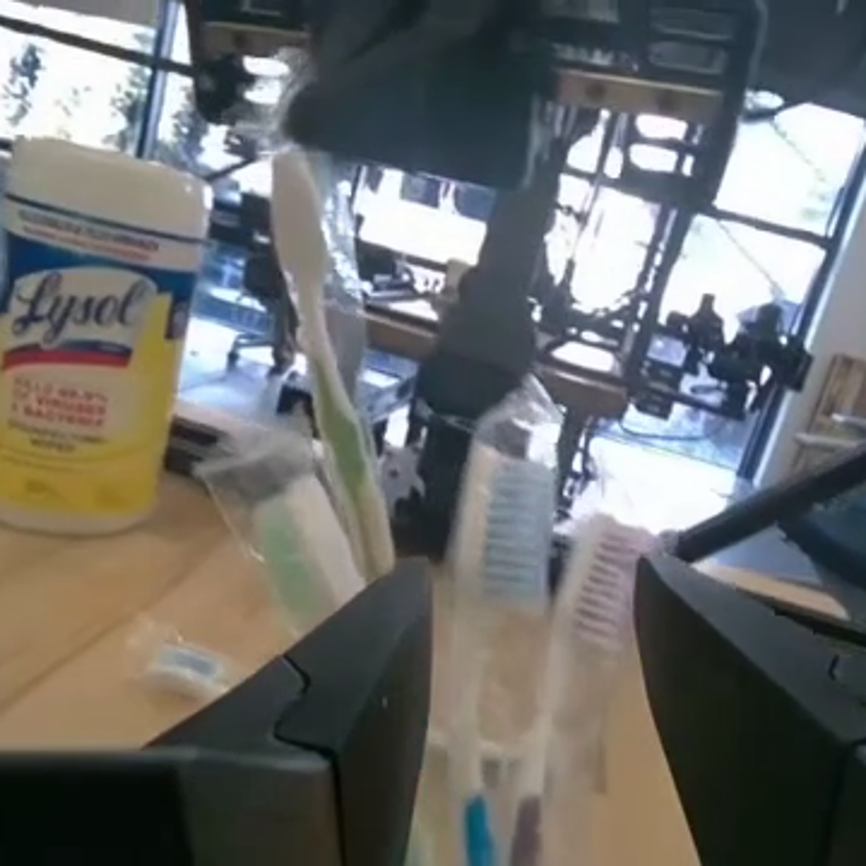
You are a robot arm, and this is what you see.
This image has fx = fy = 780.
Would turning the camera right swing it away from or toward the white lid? Away from
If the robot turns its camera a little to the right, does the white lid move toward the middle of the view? No
